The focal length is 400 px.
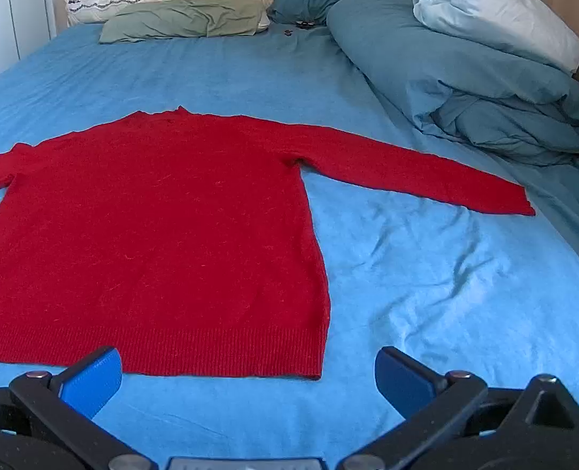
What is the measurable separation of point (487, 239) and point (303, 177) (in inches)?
11.33

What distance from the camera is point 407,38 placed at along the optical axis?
79.2 centimetres

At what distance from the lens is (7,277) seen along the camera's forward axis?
365 mm

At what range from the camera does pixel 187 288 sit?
389mm

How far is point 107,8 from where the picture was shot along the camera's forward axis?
149.4cm

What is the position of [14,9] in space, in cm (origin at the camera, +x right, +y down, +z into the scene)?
(-116.8, -103.9, 122.6)

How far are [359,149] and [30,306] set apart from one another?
0.543 meters

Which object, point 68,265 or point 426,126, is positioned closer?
point 68,265

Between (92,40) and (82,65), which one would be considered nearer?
(82,65)

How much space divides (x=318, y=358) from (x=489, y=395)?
0.895ft

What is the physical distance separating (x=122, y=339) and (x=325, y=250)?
9.77 inches

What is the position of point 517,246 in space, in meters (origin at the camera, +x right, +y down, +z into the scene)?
(0.341, 0.011, 0.522)

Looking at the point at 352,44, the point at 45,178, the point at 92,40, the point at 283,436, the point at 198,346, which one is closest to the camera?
the point at 283,436

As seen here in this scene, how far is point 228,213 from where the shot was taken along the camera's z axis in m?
0.491

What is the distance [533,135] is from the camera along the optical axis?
707mm

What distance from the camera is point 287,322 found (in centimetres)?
37.2

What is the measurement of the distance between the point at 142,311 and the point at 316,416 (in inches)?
7.53

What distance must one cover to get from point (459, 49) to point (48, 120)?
86.8 centimetres

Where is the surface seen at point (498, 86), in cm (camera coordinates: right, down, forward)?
(42.1, -29.8, 67.4)

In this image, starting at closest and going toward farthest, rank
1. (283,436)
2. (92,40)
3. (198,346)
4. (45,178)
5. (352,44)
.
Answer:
(283,436)
(198,346)
(45,178)
(352,44)
(92,40)

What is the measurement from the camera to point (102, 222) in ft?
1.497

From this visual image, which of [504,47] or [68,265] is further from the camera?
[504,47]

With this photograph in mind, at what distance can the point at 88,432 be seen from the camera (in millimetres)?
60
